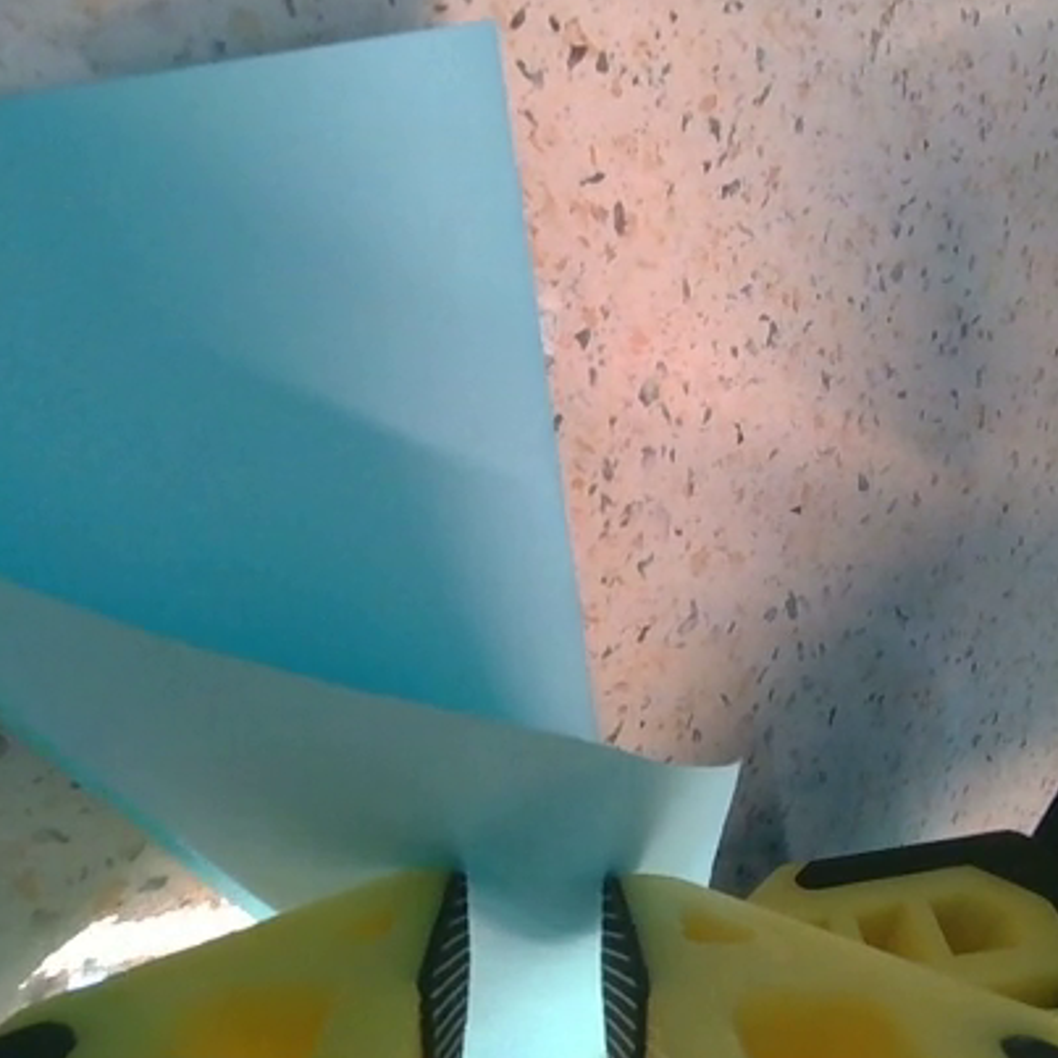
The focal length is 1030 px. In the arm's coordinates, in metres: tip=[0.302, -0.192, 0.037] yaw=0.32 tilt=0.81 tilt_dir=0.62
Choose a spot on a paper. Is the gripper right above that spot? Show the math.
Paper: pixel (156, 416)
Where the gripper would land: (452, 868)
Gap right in the image: about -0.021 m
Gap up in the image: about 0.046 m
Image right, in the arm's axes = (cos(yaw), sin(yaw)) = (cos(0.32), sin(0.32)) = (0.949, 0.315)
Image up, in the arm's axes = (-sin(yaw), cos(yaw)) = (-0.315, 0.949)
Move = gap right * image right + gap up * image up = -0.021 * (0.949, 0.315) + 0.046 * (-0.315, 0.949) = (-0.034, 0.037) m
Goal = tip + move = (0.302, -0.192) + (-0.034, 0.037) = (0.268, -0.155) m
Distance to move = sqrt((-0.034)^2 + 0.037^2) = 0.050 m
Lined up (within 0.02 m)? 0.050 >= 0.02, so no
